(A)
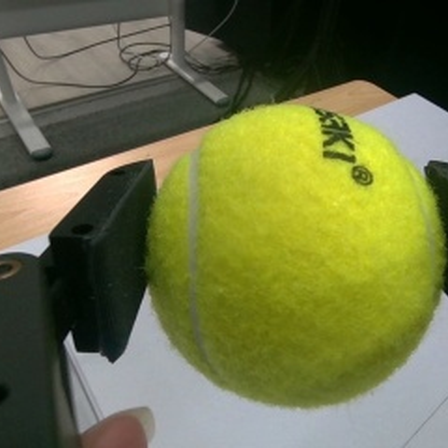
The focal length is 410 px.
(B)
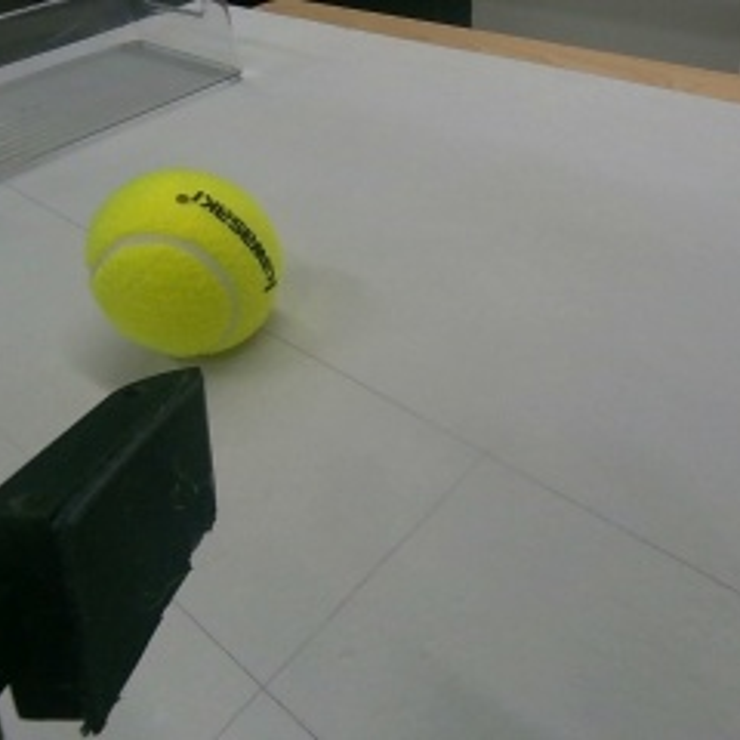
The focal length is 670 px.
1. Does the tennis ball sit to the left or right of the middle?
left
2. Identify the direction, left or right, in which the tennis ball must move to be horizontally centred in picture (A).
left
